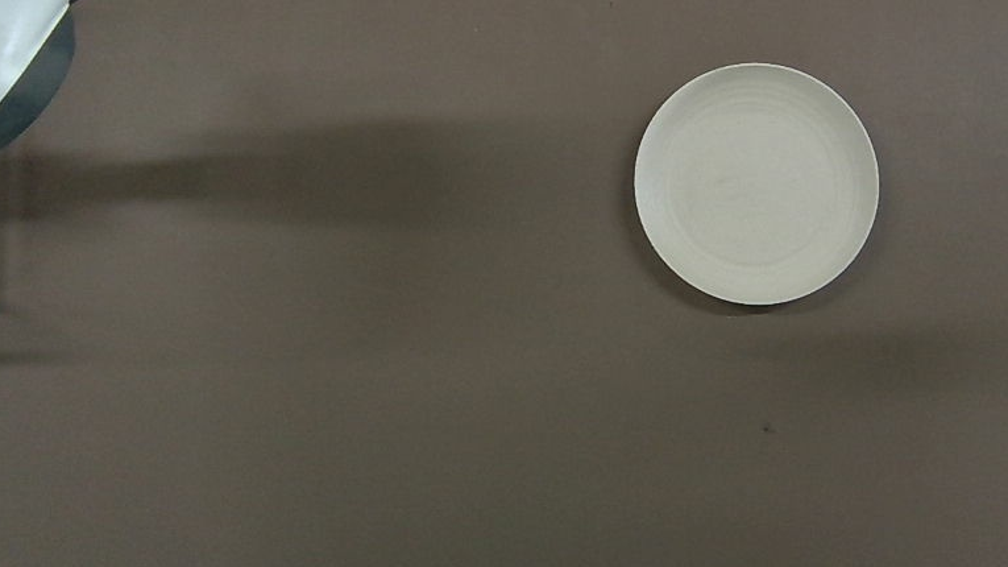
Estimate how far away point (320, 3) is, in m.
0.883
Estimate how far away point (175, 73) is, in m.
0.873
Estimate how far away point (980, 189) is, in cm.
85.6
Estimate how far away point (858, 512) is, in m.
0.825
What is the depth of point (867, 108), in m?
0.868
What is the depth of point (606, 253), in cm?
85.1
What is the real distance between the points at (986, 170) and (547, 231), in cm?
42.1
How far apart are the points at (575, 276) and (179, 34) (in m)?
0.450
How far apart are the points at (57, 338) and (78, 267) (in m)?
0.068
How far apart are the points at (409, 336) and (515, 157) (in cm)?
19.6
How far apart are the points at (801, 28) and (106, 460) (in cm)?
76.5
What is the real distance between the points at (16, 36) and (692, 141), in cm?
55.1
